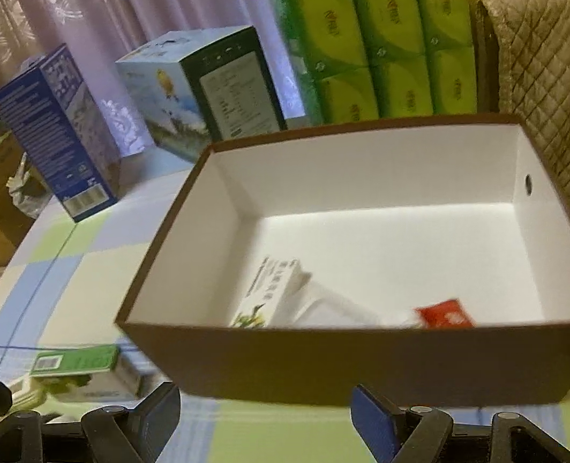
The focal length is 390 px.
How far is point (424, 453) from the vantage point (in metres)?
0.068

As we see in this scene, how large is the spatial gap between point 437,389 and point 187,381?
208 mm

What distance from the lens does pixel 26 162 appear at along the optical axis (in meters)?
1.139

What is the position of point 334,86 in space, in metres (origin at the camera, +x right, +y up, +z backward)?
(0.063, 0.187, -0.487)

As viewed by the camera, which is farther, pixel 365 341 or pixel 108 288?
pixel 108 288

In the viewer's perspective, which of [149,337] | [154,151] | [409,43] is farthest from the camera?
[154,151]

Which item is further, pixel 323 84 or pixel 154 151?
pixel 154 151

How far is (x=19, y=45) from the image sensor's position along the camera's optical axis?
1.358 meters

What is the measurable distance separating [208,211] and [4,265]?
1199mm

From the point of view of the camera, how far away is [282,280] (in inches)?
15.30

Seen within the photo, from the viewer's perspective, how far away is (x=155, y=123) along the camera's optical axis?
70.1cm

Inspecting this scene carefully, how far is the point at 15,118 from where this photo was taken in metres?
0.505

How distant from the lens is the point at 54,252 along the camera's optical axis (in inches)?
23.82

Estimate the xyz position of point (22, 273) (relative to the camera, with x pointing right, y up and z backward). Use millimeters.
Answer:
(-456, -57, -591)

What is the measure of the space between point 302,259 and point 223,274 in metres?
0.090

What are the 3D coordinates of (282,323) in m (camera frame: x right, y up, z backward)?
(-0.003, -0.086, -0.372)

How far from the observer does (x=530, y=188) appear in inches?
13.57

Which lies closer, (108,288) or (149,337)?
(149,337)

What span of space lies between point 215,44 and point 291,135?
19.1 cm

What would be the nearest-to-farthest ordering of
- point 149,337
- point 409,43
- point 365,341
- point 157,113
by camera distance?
point 365,341
point 149,337
point 409,43
point 157,113

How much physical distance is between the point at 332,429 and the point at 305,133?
0.953ft

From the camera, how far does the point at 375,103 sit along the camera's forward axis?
0.514 meters

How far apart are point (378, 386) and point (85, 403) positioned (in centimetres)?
31.0
